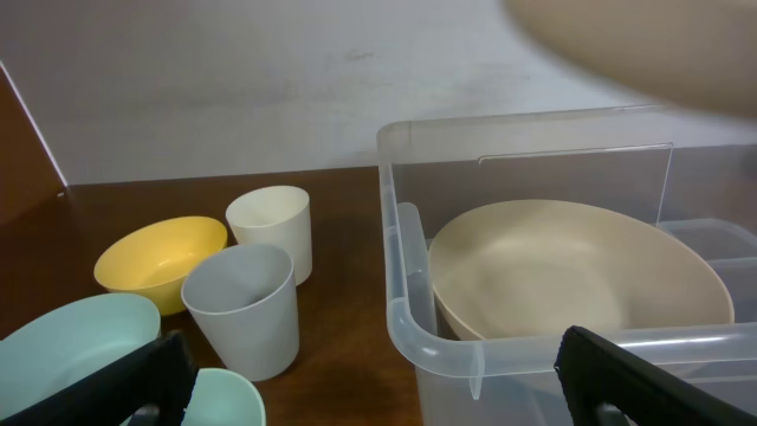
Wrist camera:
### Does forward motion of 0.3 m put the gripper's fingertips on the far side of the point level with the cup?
yep

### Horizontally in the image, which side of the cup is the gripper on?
right

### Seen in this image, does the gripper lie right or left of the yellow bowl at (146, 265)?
right

